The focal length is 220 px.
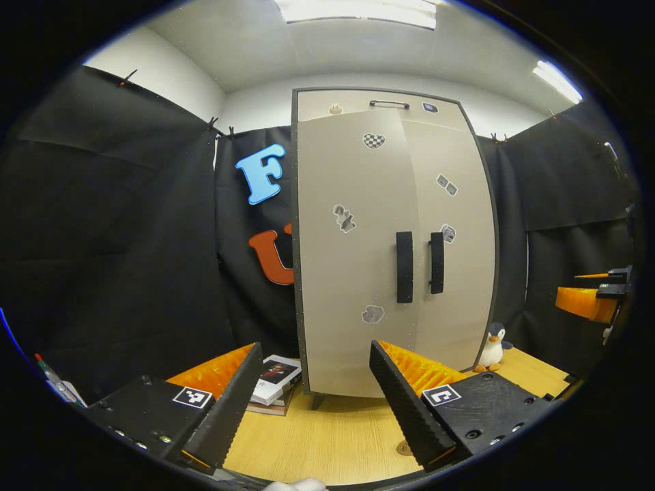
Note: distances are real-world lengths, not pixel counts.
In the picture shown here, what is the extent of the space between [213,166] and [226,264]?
22.96 inches

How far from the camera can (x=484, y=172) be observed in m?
0.390

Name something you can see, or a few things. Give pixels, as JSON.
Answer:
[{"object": "beige cabinet", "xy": [391, 245]}, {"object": "penguin toy", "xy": [494, 348]}, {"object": "pen", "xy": [54, 378]}, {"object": "coaster", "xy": [404, 448]}]

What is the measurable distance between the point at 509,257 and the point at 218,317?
5.208 ft

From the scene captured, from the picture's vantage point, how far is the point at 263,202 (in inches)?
40.19

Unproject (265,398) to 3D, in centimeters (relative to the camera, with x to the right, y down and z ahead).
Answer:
(-18.0, 51.2, 48.1)

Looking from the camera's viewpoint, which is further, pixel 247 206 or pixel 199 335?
pixel 247 206

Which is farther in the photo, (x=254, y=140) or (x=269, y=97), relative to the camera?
(x=269, y=97)

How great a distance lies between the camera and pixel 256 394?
494 mm

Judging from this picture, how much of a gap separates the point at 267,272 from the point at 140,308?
0.631 m

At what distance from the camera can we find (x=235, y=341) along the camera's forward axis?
1.047 m

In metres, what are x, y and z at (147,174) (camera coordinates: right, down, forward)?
(-0.638, -0.296, 0.550)

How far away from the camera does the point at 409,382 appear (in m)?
0.083

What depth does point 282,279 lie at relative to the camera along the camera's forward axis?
40.90 inches

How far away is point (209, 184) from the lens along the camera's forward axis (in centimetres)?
91.8

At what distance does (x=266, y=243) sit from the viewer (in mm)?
1030

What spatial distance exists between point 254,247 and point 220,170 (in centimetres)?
50.0

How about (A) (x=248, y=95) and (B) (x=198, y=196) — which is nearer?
(B) (x=198, y=196)
